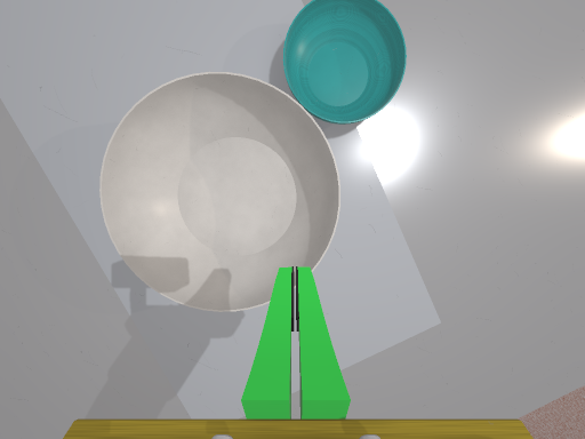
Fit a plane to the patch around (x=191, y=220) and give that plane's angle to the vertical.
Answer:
89°.
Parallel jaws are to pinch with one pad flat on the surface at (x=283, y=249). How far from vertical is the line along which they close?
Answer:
46°.
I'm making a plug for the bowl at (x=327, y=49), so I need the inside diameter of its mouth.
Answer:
12.8 cm.
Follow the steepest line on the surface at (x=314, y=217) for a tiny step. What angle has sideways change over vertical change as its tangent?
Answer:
36°.
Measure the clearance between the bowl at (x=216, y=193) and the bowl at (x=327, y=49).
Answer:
2.2 cm.
